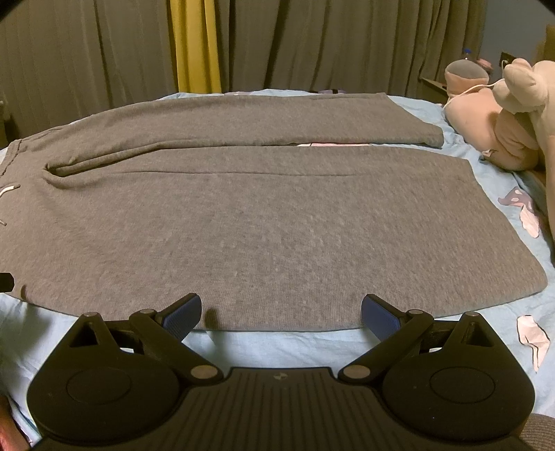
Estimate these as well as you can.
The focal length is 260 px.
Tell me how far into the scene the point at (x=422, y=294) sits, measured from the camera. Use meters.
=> about 0.188 metres
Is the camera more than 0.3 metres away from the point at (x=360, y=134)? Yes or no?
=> yes
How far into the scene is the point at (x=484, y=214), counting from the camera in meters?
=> about 0.260 metres
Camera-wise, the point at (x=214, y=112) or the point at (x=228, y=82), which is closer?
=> the point at (x=214, y=112)
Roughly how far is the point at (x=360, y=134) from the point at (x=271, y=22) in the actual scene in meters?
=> about 0.960 metres
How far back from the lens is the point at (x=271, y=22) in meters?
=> about 0.870 metres
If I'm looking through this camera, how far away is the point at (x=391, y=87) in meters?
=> about 1.127 metres
